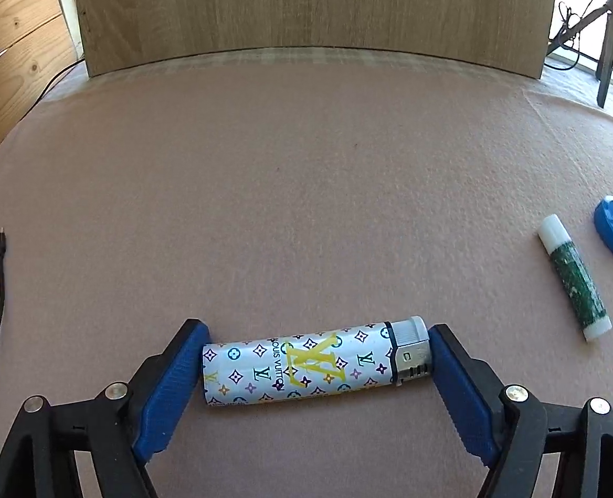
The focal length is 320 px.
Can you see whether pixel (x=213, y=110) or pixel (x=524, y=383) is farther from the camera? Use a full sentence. Of pixel (x=213, y=110) and pixel (x=524, y=383), the one farther from the camera is pixel (x=213, y=110).
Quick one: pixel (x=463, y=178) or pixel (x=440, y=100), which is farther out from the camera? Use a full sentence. Depth comparison of pixel (x=440, y=100) and pixel (x=463, y=178): the farther is pixel (x=440, y=100).
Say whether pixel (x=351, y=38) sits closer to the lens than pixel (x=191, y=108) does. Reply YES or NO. NO.
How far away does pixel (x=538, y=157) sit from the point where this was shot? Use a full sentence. In this image, the depth of pixel (x=538, y=157) is roughly 18.6 centimeters.
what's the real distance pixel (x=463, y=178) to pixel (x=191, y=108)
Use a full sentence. Pixel (x=463, y=178) and pixel (x=191, y=108) sit about 19.4 centimeters from each other.
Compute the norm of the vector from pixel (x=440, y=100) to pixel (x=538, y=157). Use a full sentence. The vector from pixel (x=440, y=100) to pixel (x=538, y=157) has a length of 9.1 centimeters.
